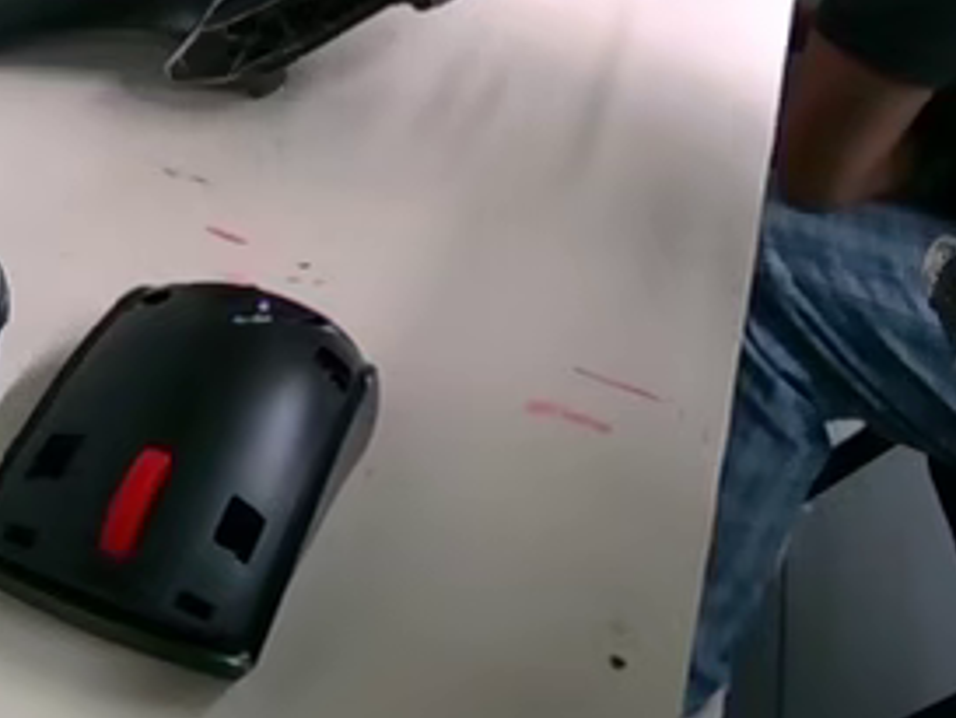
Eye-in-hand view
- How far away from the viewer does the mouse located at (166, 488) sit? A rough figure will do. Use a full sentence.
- The distance from the camera to the mouse located at (166, 488) is 24 cm.
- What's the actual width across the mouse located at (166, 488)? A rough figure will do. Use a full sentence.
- The breadth of the mouse located at (166, 488) is about 6 cm.
